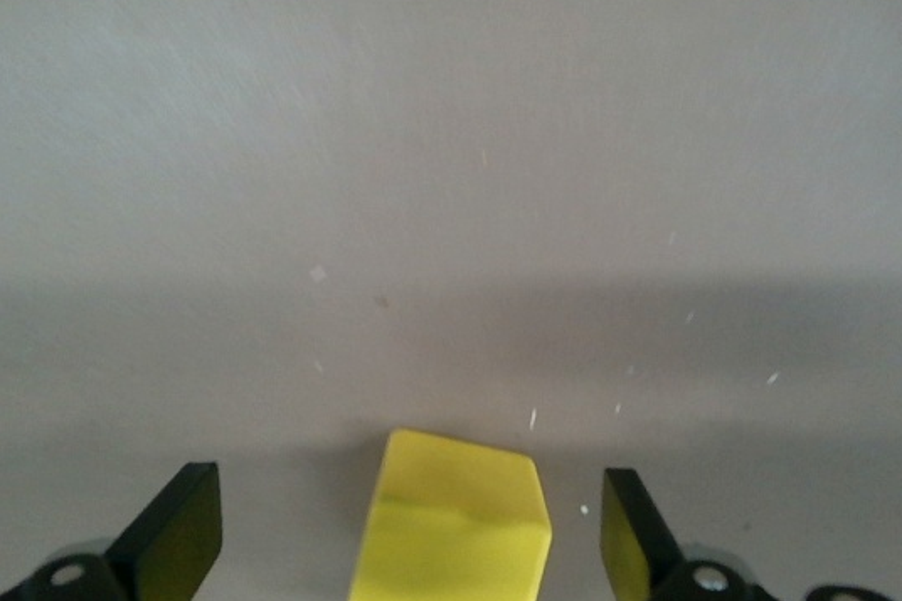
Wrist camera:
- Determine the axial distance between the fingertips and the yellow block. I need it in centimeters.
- 0.8 centimetres
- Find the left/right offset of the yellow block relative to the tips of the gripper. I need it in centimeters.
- 1.0 centimetres to the right
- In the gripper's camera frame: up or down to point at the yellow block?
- Down
